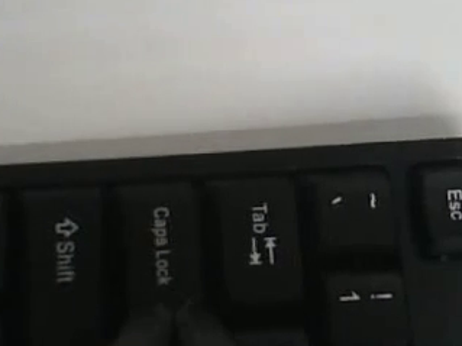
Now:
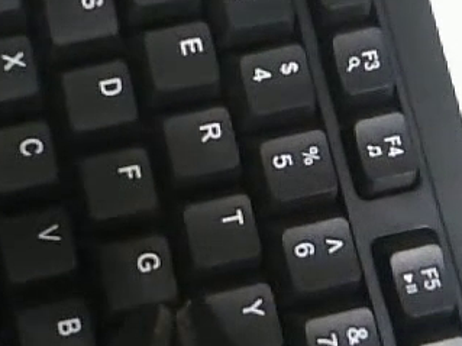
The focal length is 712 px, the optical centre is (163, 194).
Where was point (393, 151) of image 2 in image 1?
out of view
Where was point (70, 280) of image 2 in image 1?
out of view
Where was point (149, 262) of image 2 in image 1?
out of view
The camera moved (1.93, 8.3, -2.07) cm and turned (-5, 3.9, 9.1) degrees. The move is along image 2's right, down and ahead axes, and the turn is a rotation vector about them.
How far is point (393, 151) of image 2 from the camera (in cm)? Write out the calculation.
Match in image 1: out of view, so can't triangulate
Depth by eye ≈ 15.1 cm
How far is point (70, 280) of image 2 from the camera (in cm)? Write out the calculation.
Match in image 1: out of view, so can't triangulate
Depth by eye ≈ 14.6 cm
